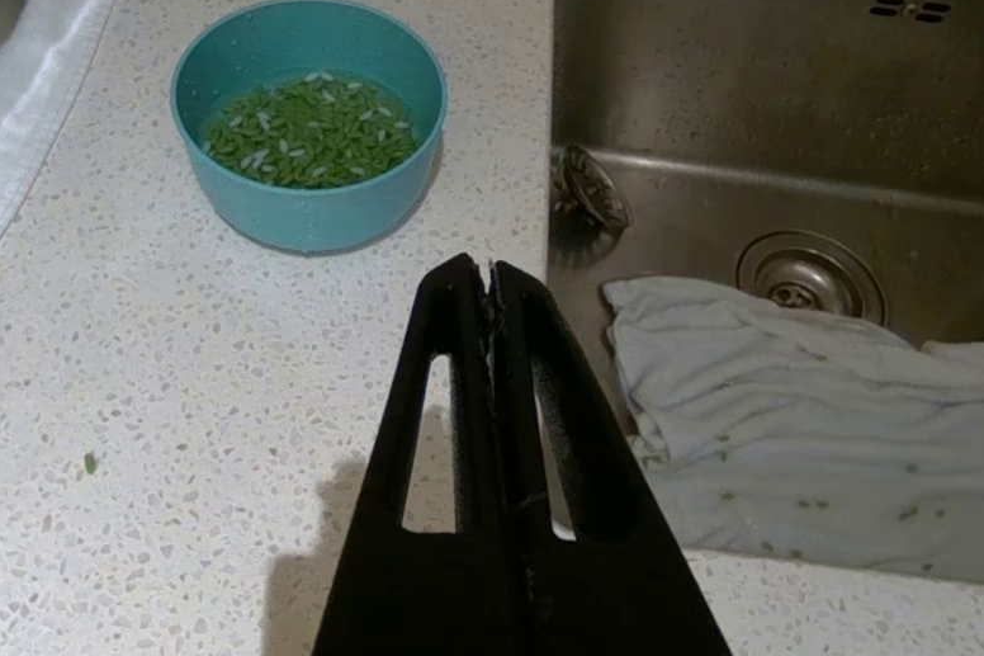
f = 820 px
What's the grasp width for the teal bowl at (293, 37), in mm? That'd be about 107 millimeters.
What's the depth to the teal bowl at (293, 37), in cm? About 34.6 centimeters.
